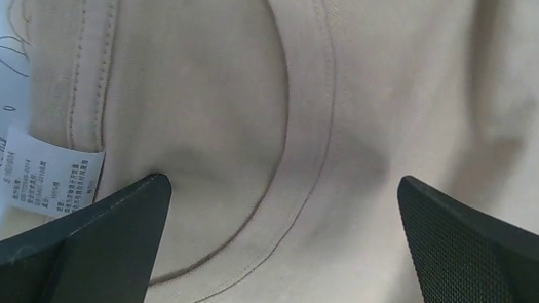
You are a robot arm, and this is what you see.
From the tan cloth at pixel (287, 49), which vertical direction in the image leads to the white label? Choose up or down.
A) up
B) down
B
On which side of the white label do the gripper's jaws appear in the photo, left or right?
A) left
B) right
B
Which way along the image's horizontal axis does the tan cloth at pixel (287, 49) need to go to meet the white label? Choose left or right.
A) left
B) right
A
